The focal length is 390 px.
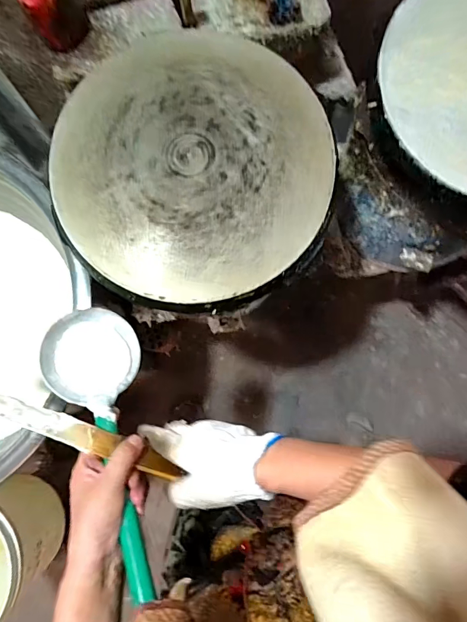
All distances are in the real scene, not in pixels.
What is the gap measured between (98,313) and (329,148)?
369mm

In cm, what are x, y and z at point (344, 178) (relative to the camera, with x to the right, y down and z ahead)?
(22.8, -27.3, 80.0)

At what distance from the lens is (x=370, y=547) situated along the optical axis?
8.63 inches

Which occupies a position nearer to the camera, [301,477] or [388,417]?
[301,477]

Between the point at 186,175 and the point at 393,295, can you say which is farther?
the point at 393,295

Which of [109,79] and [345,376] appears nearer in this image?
[109,79]

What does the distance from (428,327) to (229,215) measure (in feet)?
3.676

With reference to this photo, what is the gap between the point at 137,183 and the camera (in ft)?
1.692

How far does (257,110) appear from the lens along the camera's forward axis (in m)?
0.523

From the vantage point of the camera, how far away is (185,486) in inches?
15.01

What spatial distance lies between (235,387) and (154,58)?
100.5cm

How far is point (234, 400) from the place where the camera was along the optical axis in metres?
1.328

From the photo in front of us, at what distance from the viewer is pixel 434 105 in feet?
1.727

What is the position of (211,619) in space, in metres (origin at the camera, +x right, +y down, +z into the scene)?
(-0.014, 0.204, 0.258)

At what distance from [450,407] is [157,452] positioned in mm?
1289

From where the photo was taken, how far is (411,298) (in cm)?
134.6

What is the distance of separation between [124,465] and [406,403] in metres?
1.160

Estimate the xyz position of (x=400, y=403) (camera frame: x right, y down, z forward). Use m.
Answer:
(0.563, 0.312, 1.311)

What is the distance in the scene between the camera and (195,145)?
51.5 cm

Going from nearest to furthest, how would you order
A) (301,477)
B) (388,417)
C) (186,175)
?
(301,477)
(186,175)
(388,417)

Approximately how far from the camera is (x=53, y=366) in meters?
0.462

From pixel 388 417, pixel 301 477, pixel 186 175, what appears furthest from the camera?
pixel 388 417

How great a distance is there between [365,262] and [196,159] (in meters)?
0.565
